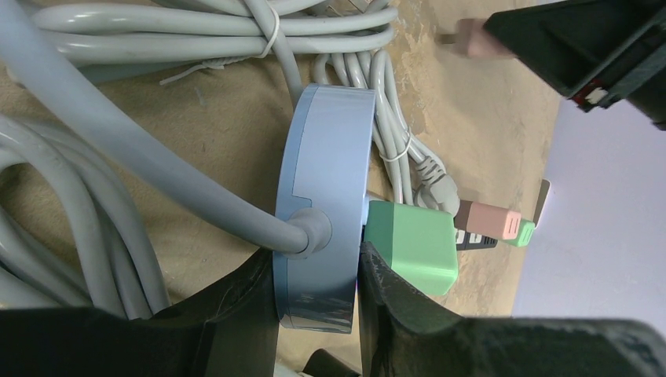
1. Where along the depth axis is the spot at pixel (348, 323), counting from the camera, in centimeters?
Approximately 12.3 cm
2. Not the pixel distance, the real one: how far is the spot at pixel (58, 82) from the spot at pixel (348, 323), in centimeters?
Approximately 10.8 cm
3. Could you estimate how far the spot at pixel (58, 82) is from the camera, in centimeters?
Approximately 6.3 cm
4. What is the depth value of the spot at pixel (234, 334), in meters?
Approximately 0.070 m
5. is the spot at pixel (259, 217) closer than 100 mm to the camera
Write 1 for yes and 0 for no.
1
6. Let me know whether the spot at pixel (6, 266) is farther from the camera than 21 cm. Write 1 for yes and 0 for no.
0
